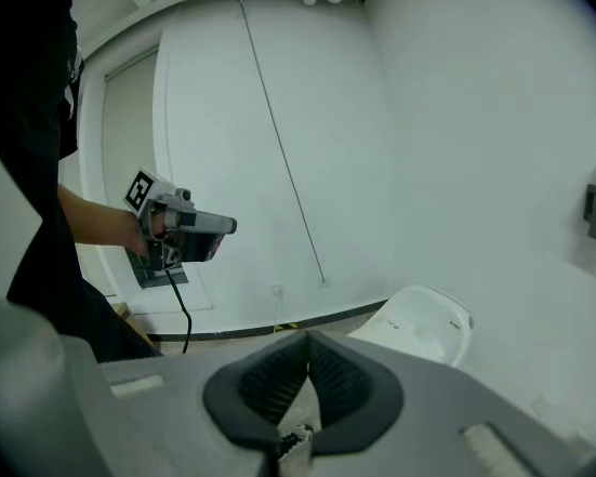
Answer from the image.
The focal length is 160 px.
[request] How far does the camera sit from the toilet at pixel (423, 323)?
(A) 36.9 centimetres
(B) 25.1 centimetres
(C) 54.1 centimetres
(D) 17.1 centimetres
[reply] (C) 54.1 centimetres
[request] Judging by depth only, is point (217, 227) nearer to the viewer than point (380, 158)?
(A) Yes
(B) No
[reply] (A) Yes
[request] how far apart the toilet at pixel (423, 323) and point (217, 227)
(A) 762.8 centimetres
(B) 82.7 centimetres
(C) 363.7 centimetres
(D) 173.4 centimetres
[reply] (B) 82.7 centimetres
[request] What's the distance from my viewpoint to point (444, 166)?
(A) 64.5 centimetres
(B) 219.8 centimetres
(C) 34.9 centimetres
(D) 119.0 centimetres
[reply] (A) 64.5 centimetres
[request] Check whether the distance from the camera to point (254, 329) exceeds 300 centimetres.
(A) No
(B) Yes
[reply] (A) No
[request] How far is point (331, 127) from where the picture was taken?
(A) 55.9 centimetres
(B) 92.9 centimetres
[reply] (B) 92.9 centimetres
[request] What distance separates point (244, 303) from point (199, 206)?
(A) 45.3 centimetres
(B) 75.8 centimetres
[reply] (B) 75.8 centimetres
